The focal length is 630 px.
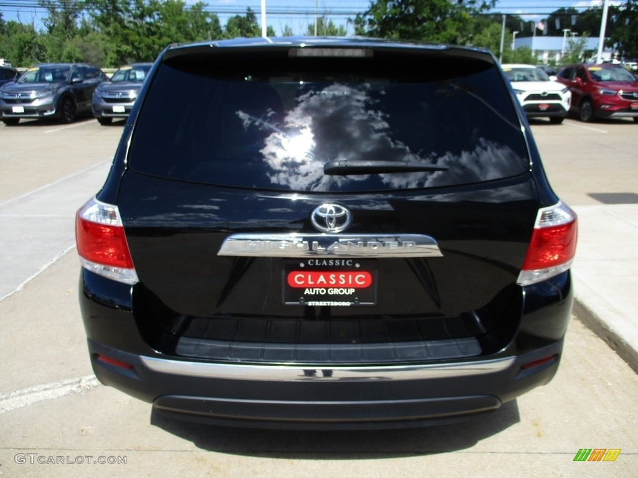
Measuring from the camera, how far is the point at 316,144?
2512 millimetres

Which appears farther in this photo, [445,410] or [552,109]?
[552,109]

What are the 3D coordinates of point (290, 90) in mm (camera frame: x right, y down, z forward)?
(-119, -623, 2625)

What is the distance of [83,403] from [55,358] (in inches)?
26.8

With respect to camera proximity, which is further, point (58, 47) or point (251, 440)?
point (58, 47)

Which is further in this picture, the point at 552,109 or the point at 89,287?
the point at 552,109

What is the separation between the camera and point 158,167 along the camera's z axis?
2561 mm

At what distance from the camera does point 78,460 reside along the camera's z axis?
2.97 metres

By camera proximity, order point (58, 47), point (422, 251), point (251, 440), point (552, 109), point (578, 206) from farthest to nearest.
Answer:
1. point (58, 47)
2. point (552, 109)
3. point (578, 206)
4. point (251, 440)
5. point (422, 251)

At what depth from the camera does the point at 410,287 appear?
2.51m

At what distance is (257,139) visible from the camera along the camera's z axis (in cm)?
255

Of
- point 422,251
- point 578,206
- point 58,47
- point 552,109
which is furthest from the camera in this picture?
point 58,47

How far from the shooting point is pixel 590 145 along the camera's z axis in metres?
14.0

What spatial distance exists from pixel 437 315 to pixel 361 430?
67 cm

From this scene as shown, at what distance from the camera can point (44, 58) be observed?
179 ft

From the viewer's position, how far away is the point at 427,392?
2.47m

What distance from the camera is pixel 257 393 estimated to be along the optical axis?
8.01 ft

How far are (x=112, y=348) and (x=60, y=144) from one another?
43.2 ft

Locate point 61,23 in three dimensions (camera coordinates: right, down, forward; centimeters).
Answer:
(-3136, -2635, 7644)

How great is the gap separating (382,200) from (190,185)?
0.76m

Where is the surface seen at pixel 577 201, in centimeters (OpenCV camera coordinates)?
(343, -50, 831)

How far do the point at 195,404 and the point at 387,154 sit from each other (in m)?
1.27

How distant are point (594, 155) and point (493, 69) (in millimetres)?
10868
